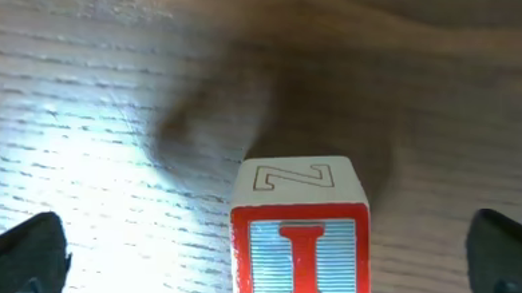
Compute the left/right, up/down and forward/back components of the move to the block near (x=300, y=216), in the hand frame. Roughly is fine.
Roughly 1 cm to the right, 1 cm up and 0 cm back.

